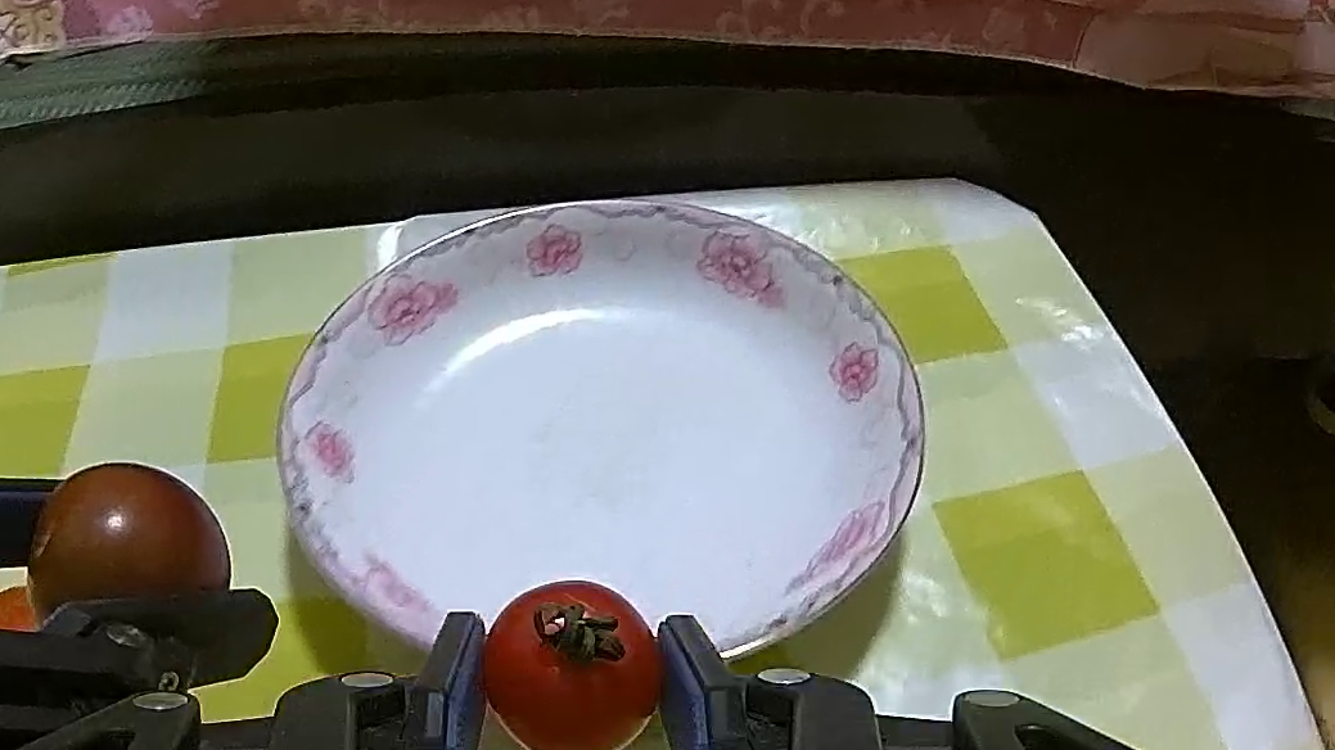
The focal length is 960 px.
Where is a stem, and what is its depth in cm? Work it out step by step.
Location: (586, 635)
Opposite edges: (534, 614), (624, 651)
Span in the image = √((624 − 534)² + (651 − 614)²) = 97 px
Real span ≈ 1.4 cm
Depth = focal length × real span ÷ span in the image = 960 × 1.4 ÷ 97 = 13.9 cm
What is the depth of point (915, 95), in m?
0.347
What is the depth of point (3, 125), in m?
0.384
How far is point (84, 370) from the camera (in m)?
0.325
